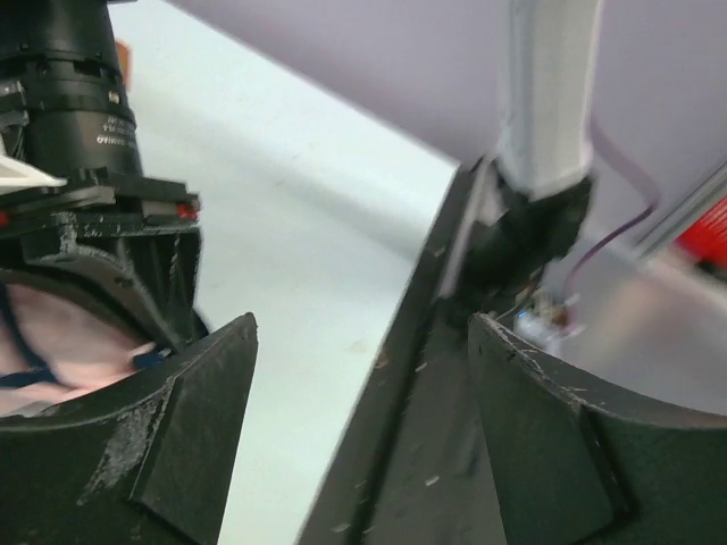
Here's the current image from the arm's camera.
In this image, the underwear at (68, 346) sits on the gripper's left.
Looking down the gripper's axis, the fingertips are behind the underwear at (68, 346) by 1.7 in.
